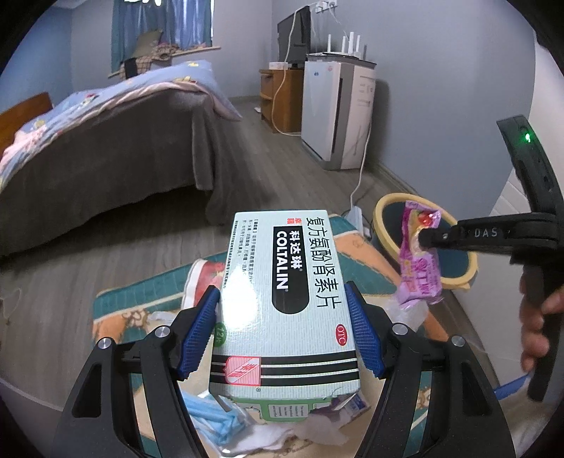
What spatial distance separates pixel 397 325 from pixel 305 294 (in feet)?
0.166

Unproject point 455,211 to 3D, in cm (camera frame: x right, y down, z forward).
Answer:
(67.1, -8.1, 64.2)

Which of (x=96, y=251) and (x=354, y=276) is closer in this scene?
(x=354, y=276)

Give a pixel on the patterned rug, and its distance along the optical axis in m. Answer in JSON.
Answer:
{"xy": [116, 310], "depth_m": 0.255}

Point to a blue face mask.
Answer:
(212, 419)

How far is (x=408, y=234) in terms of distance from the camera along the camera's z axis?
0.647 feet

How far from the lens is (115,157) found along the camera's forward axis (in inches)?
20.86

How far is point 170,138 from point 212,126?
13.9 cm

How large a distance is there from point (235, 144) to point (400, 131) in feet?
3.319

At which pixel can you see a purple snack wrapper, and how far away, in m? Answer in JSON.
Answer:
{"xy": [420, 261], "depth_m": 0.183}

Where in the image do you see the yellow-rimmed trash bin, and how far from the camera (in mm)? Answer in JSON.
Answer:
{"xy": [381, 215], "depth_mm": 384}

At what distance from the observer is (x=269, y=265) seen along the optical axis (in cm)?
12.4

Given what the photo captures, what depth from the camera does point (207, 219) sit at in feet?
2.475

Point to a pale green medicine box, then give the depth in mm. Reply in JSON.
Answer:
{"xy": [282, 299], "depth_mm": 108}

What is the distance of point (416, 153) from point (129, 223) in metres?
1.277

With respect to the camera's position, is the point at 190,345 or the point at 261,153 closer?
the point at 190,345

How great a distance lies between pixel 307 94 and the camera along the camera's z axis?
41.08 inches

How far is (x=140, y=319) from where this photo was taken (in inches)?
10.08

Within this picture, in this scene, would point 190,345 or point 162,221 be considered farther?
point 162,221

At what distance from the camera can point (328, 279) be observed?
116 mm

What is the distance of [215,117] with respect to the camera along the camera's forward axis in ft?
1.991

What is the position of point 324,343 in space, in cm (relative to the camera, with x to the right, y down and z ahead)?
(2.0, 5.1, 9.0)
